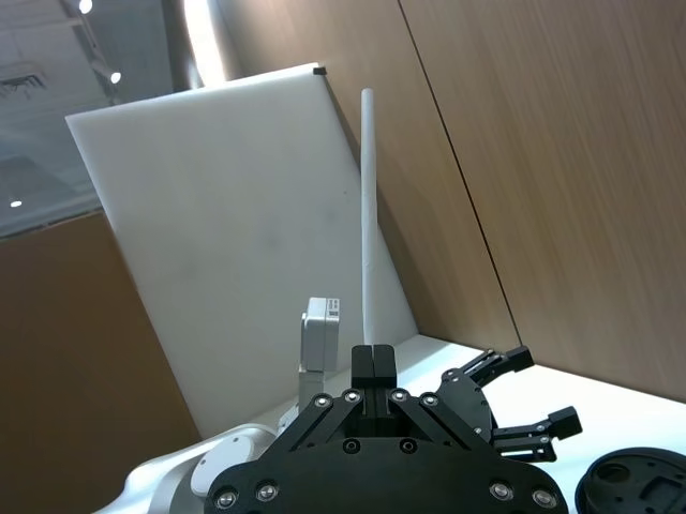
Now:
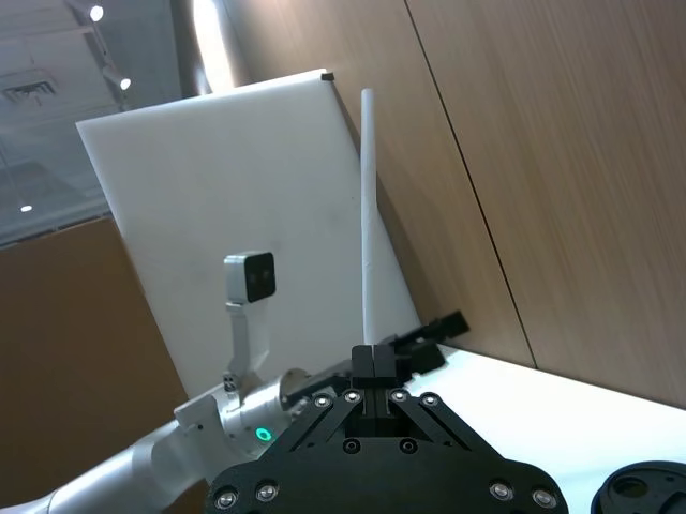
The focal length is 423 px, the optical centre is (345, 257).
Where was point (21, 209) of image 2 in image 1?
[11, 204]
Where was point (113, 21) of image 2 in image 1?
[102, 14]
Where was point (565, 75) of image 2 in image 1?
[554, 70]
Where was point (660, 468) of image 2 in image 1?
[643, 454]
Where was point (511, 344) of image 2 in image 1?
[502, 337]
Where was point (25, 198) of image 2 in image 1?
[14, 194]
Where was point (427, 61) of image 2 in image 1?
[418, 56]
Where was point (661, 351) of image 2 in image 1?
[647, 342]
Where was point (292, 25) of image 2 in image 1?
[283, 18]
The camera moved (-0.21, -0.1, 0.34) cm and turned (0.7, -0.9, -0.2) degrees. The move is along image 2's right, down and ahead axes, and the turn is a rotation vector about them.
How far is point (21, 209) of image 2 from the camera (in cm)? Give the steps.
In image 1: (11, 204)
Lens distortion: small
With the camera's turn undone = (11, 204) rotated by (-0.7, 0.9, 0.2) degrees = (22, 209)
Disparity in x = 22 - 21 = 1 px, too small to triangulate
Depth ~ 235.7 cm
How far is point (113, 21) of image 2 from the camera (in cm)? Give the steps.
In image 1: (102, 14)
Lens distortion: small
With the camera's turn undone = (102, 14) rotated by (-0.7, 0.9, 0.2) degrees = (113, 22)
Disparity in y = 22 - 21 = 1 px, too small to triangulate
Depth ~ 241.7 cm
